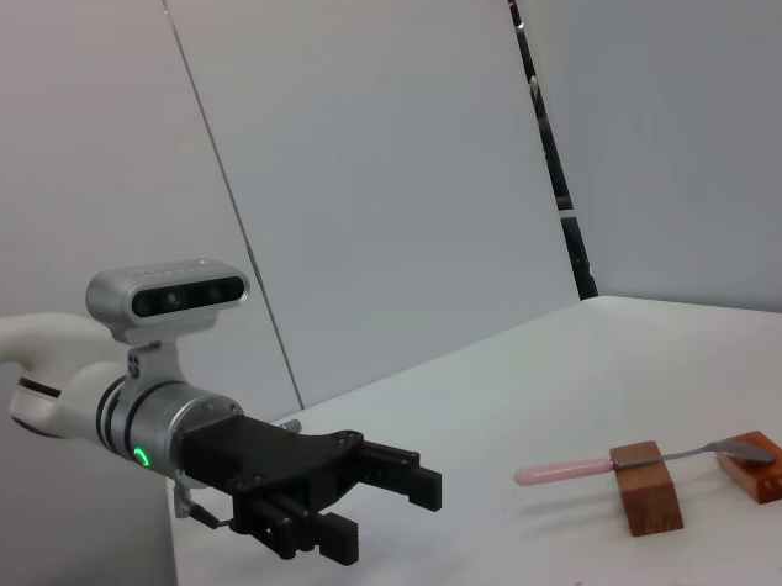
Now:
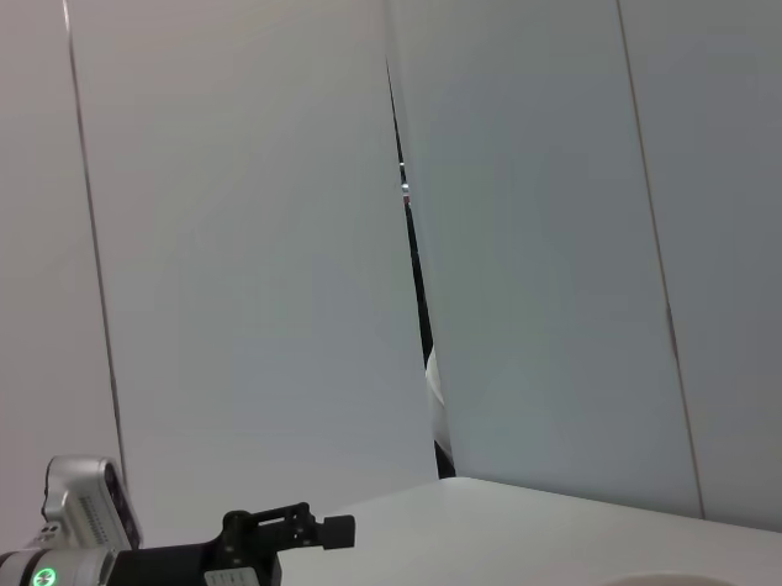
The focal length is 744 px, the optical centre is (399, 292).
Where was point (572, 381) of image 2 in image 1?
[715, 187]
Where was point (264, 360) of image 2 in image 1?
[386, 209]
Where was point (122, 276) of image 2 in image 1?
[236, 147]
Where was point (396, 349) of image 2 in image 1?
[520, 176]
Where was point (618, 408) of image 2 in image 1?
[769, 211]
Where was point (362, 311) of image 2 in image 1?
[478, 142]
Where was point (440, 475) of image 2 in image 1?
[581, 297]
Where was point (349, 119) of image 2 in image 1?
out of view
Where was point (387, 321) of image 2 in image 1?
[507, 148]
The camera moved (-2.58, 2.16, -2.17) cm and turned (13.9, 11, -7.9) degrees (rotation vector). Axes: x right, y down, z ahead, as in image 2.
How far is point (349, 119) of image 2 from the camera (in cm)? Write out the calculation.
Match in image 1: out of view, so can't triangulate
Depth ≈ 101.6 cm
